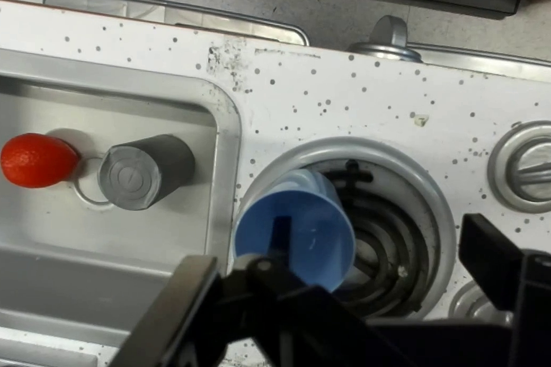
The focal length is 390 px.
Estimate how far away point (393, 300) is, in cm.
21.8
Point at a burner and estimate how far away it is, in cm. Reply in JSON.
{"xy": [444, 239], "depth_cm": 21.8}
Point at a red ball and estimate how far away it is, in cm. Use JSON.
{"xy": [39, 160], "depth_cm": 27.8}
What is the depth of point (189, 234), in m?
0.315
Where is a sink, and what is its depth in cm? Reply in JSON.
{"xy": [229, 159], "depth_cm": 22.7}
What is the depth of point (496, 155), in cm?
21.2
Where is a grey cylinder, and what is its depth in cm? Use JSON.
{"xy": [147, 171], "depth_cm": 24.1}
